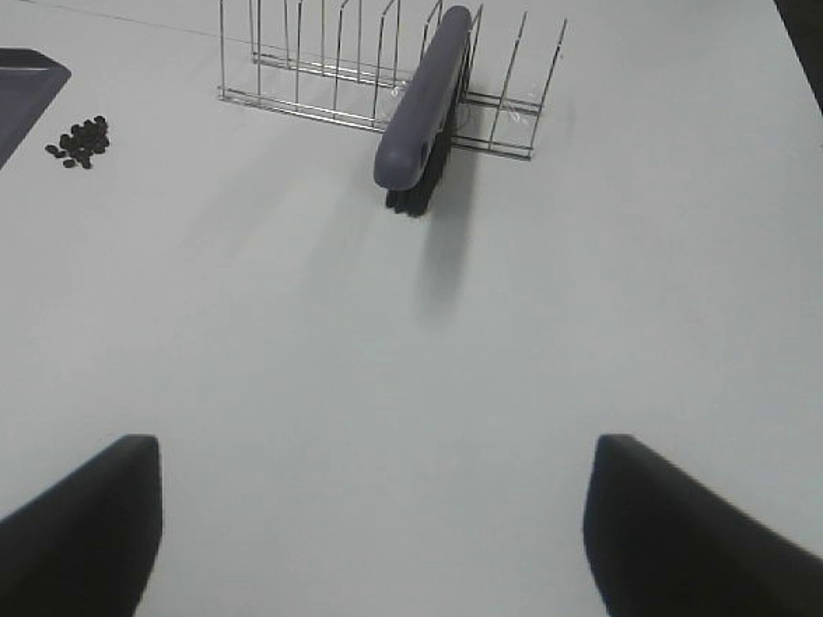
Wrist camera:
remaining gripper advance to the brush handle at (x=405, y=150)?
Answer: 297 millimetres
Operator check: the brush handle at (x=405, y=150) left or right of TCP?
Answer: right
